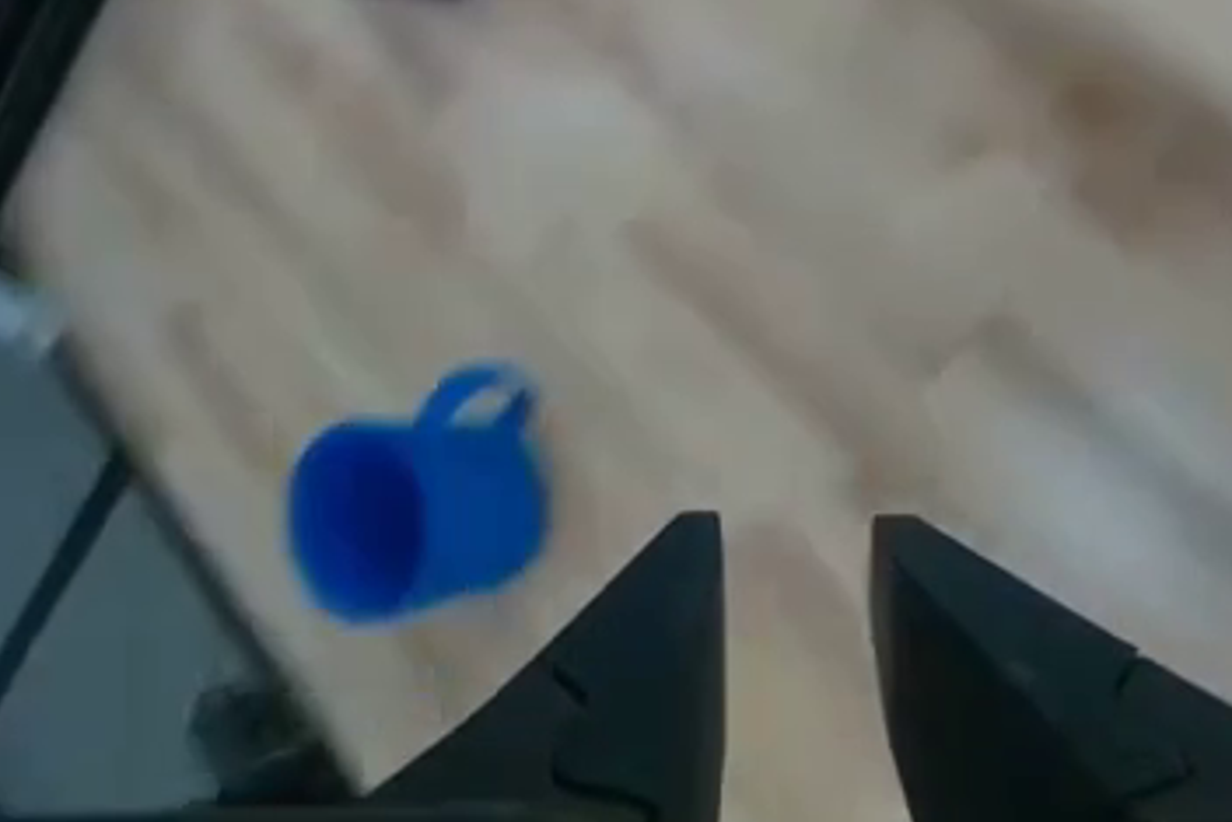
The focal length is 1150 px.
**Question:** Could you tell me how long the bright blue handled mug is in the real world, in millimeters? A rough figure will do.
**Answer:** 110

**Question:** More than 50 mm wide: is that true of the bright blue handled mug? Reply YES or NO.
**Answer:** YES

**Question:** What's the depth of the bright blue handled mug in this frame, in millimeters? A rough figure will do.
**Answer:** 481

